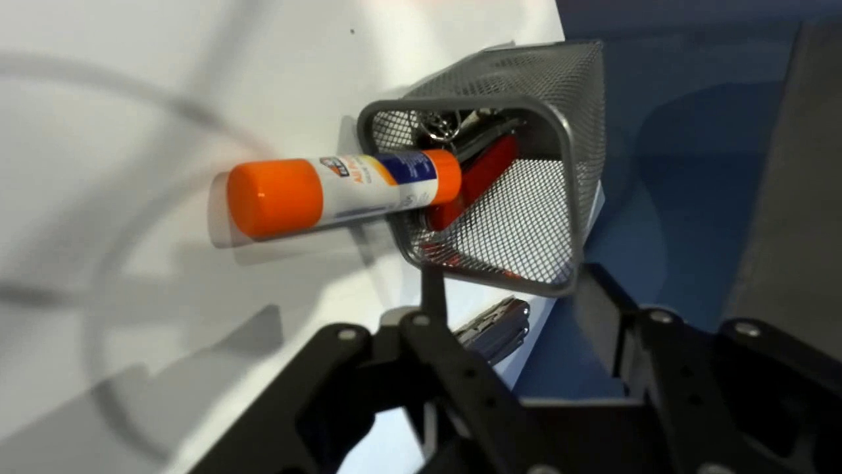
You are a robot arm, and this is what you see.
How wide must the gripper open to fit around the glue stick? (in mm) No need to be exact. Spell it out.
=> twenty-four millimetres
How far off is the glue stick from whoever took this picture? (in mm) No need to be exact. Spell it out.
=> one hundred sixty-two millimetres
